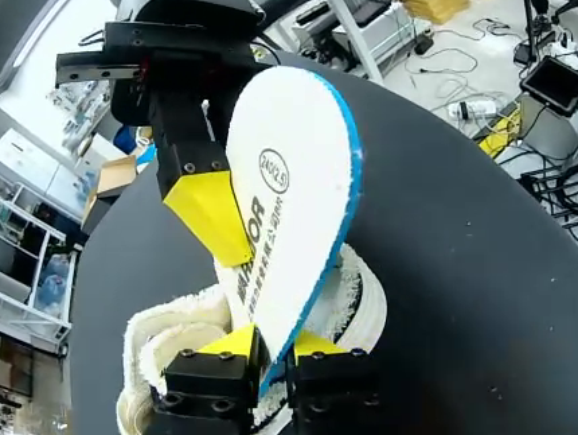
Question: Now find how far the white insole at [293, 177] is from the shoe at [164, 344].
(a) 116 mm
(b) 227 mm
(c) 162 mm
(d) 319 mm
Answer: a

Question: I'm wondering how far the surface at [448, 205] is from the surface at [116, 292].
(a) 448 mm
(b) 276 mm
Answer: a

Question: What's the camera depth reading for the white insole at [293, 177]?
(a) 74 mm
(b) 105 mm
Answer: a

Question: How far away from the viewer does the shoe at [164, 344] sit?
(a) 76 mm
(b) 129 mm
Answer: b

Question: In terms of distance from the camera, does the surface at [116, 292] exceed the surface at [89, 107]?
(a) No
(b) Yes
Answer: a

Question: Depth check: is the surface at [448, 205] in front of the surface at [449, 354] from the camera's point of view?
(a) Yes
(b) No
Answer: b

Question: Given the surface at [304, 173] and the surface at [49, 210], return the one farther from the camera.
(a) the surface at [49, 210]
(b) the surface at [304, 173]
Answer: a

Question: What's the depth of the surface at [411, 11] in this frame?
(a) 1532 mm
(b) 734 mm
Answer: a

